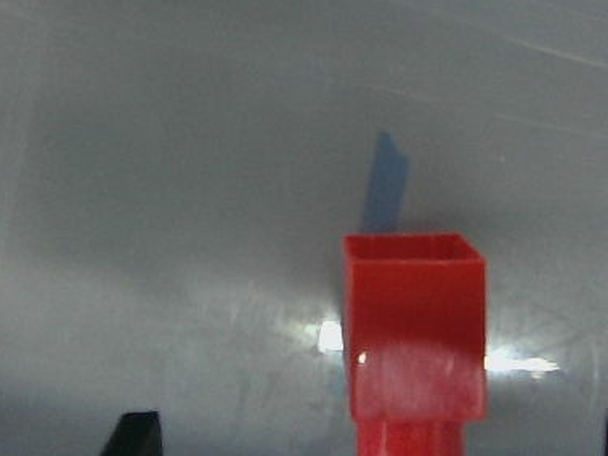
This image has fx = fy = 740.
Operator: Estimate depth: the red block at (416,286). I need it in cm. Number only.
Robot: 16.7
Operator: What lateral offset do the fingertips have to make up to be aligned with the red block at (416,286)? I need it in cm. Number only. Use signs: + is left.
Robot: -0.7
Operator: Vertical offset of the red block at (416,286) w.r.t. gripper axis, gripper frame. I need it in cm. Number only. Count up as positive.
Robot: 2.7
